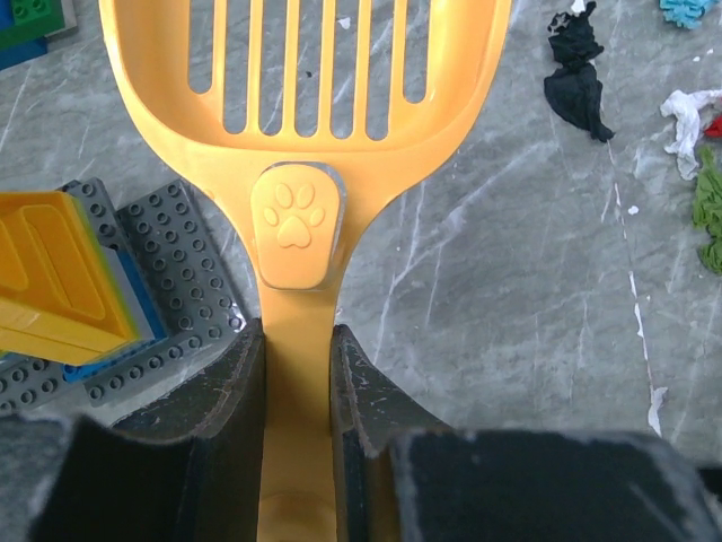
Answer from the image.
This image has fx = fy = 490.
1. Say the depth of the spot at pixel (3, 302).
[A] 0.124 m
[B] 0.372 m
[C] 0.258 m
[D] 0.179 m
D
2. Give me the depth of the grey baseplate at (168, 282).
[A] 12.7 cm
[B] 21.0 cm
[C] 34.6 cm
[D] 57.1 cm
C
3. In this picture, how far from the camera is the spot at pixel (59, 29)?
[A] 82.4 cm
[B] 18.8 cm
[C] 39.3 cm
C
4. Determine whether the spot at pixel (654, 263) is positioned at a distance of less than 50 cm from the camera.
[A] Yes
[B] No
A
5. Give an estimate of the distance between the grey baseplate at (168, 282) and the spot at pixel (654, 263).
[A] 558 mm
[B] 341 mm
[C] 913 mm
B
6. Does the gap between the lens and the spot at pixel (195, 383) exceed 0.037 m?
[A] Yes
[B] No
A
